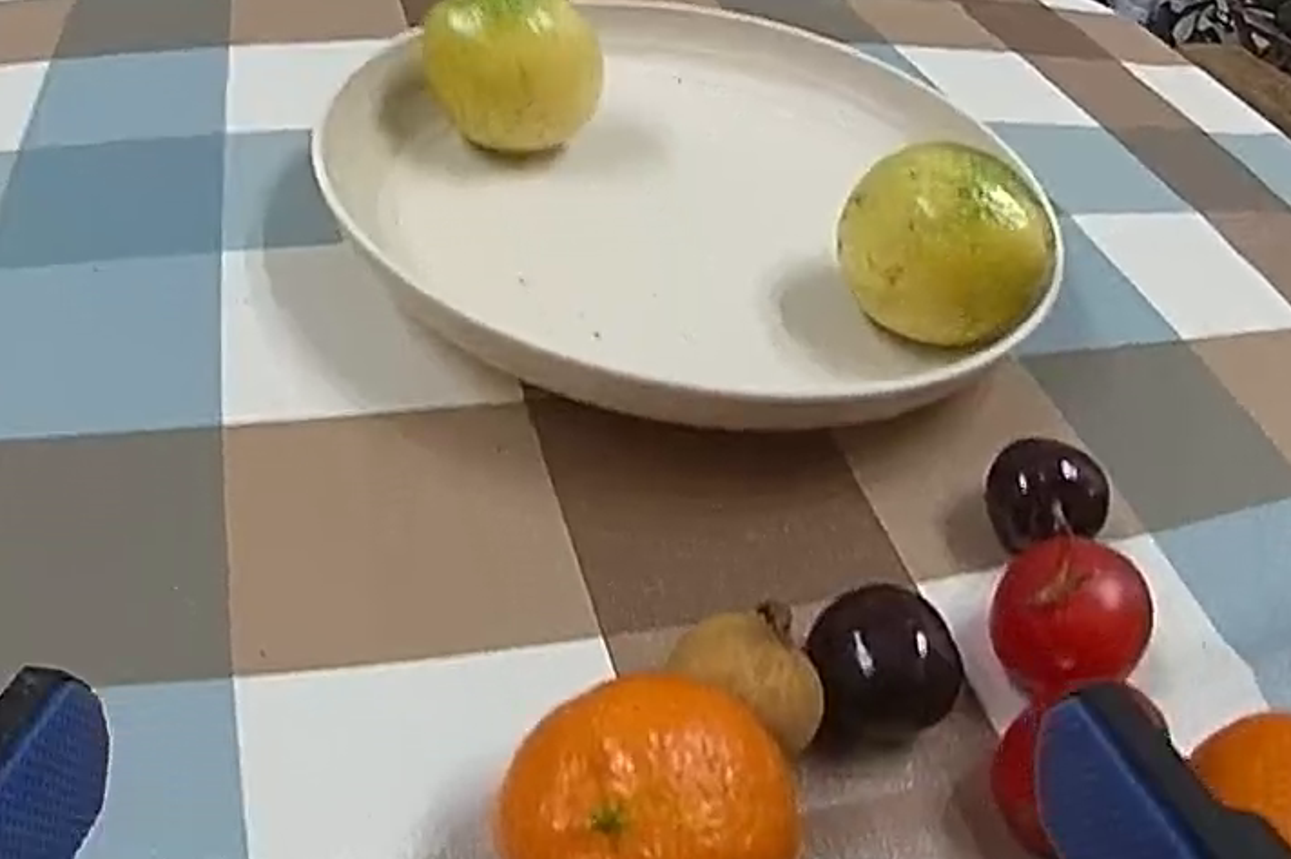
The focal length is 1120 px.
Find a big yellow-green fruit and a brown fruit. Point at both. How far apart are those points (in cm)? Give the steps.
Big yellow-green fruit: at (503, 51), depth ≈ 34.0 cm
Brown fruit: at (744, 656), depth ≈ 19.5 cm
Gap in the image plane ≈ 15.9 cm
Depth gap = 34.0 − 19.5 = 14.5 cm
Total distance = √(gap in the image plane² + depth gap²) = √(15.9² + 14.5²) = 21.5 cm
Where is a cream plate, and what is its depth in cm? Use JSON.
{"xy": [653, 263], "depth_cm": 33.4}
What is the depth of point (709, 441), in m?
0.282
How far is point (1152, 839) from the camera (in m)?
0.079
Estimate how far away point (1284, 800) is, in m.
0.158
